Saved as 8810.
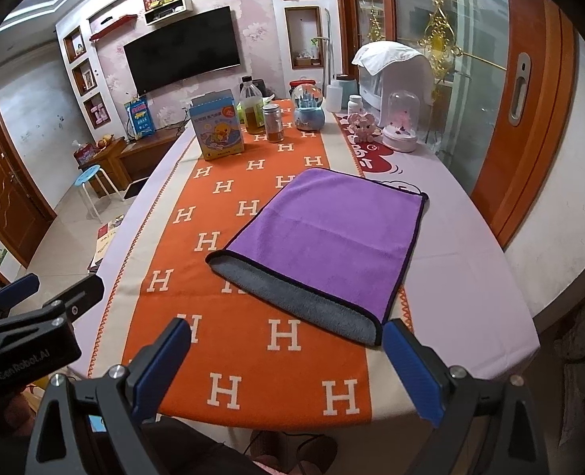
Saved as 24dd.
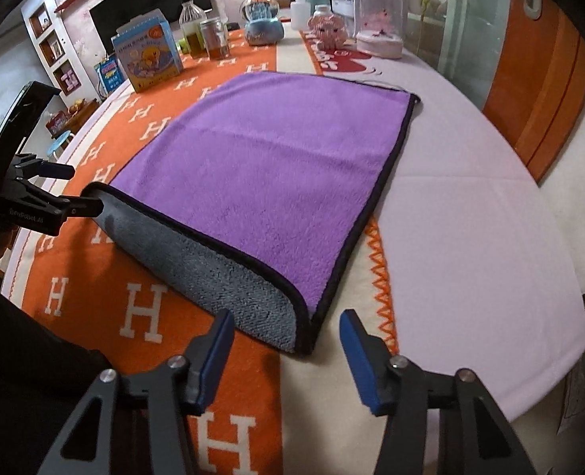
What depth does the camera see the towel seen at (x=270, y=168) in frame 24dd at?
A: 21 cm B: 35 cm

A: 21 cm

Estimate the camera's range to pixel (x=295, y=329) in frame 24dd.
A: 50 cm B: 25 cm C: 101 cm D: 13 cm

D: 13 cm

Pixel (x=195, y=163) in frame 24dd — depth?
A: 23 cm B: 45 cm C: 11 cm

A: 23 cm

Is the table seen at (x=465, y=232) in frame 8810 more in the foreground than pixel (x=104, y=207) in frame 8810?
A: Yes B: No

A: Yes

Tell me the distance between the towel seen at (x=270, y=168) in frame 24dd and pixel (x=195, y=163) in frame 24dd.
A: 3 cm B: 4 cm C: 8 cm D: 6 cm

C: 8 cm

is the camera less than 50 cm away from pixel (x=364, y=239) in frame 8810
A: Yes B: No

A: Yes

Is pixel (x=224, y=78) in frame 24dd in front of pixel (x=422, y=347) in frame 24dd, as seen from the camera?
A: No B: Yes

A: No

